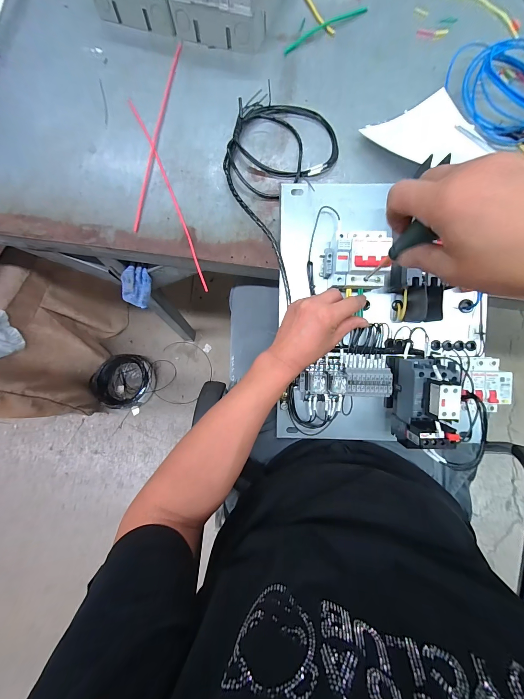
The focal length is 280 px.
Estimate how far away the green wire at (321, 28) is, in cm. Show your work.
Endpoints: (284, 52), (367, 7)
True span ≈ 19.7 cm
Span in pixels = √((367 − 284)² + (52 − 7)²) = 94 px
Distance from the camera = focal length × true span / span in pixels = 280 × 19.7 / 94 = 58.7 cm
